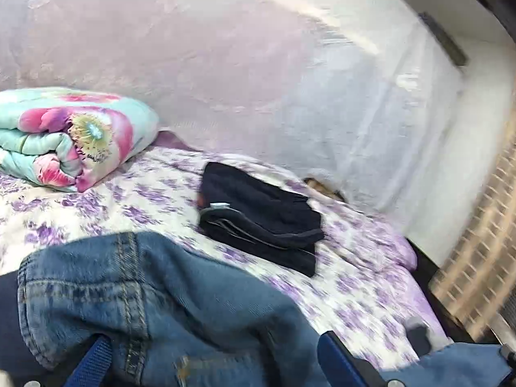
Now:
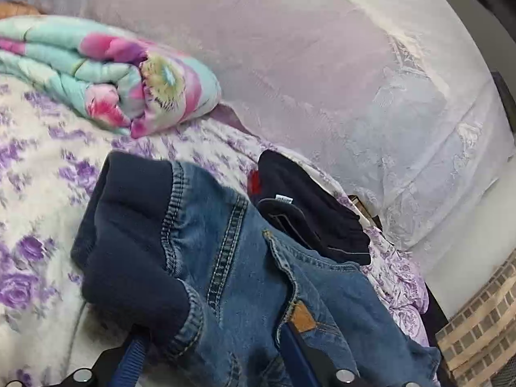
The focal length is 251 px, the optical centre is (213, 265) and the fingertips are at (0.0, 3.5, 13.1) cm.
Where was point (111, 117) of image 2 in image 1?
[58, 180]
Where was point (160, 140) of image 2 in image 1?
[103, 187]
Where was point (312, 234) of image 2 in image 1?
[256, 228]
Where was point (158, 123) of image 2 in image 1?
[96, 174]
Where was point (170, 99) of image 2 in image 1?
[101, 151]
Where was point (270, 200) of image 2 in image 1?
[206, 209]
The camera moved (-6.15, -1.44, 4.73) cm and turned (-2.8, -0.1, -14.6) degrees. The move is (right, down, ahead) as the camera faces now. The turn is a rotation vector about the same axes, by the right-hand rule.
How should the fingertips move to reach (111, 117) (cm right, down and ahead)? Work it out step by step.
In image 1: (58, 180)
Lens distortion: too large to triangulate
Depth ≈ 23.0 cm
Right of the camera ≈ -11.6 cm
Down from the camera ≈ -16.7 cm
Offset = (right, down, depth) - fingertips = (-11.6, -16.7, 23.0) - (0.0, 3.5, 13.1) = (-11.6, -20.2, 9.9) cm
Between the fingers? no
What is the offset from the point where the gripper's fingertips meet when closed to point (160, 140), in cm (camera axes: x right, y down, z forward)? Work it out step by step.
In image 1: (103, 187)
Lens distortion: too large to triangulate
Depth ≈ 29.6 cm
Right of the camera ≈ -7.1 cm
Down from the camera ≈ -16.4 cm
Offset = (right, down, depth) - fingertips = (-7.1, -16.4, 29.6) - (0.0, 3.5, 13.1) = (-7.1, -19.9, 16.5) cm
Between the fingers? no
